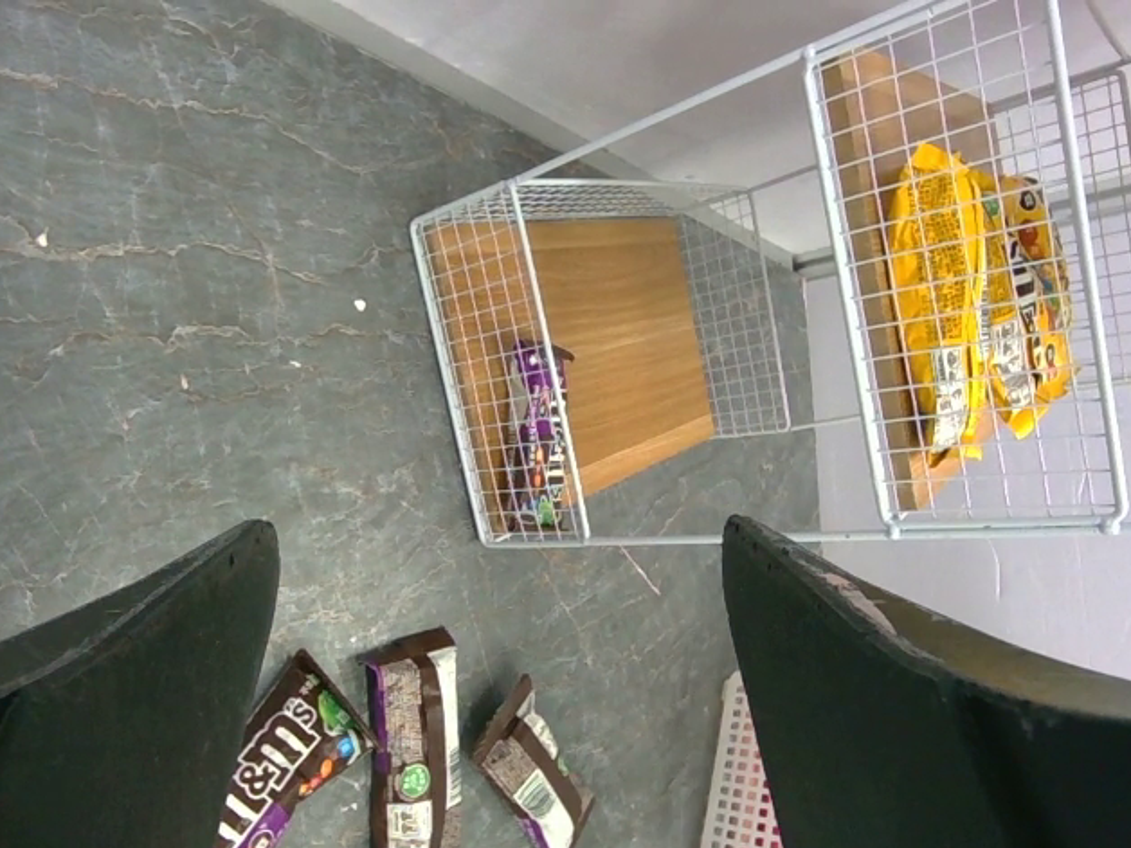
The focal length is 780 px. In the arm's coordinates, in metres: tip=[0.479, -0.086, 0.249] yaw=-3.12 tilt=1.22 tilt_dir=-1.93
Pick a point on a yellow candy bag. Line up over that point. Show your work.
Yellow candy bag: pixel (935, 247)
Spot straight below the gripper: (75, 556)
Offset right in the picture ≈ 0.199 m
Offset up in the picture ≈ 0.110 m
Picture right, in the arm's axes = (cos(yaw), sin(yaw)) = (cos(-3.12), sin(-3.12)) = (-1.000, -0.022)
Picture up, in the arm's axes = (-sin(yaw), cos(yaw)) = (0.022, -1.000)
Move = offset right × picture right + offset up × picture up = 0.199 × (-1.000, -0.022) + 0.110 × (0.022, -1.000) = (-0.197, -0.114) m
Target = tip + move = (0.479, -0.086) + (-0.197, -0.114) = (0.282, -0.200) m
Length of the move = √((-0.197)² + (-0.114)²) = 0.228 m
Lined up before the move (within 0.02 m)? 0.228 ≥ 0.02, so no
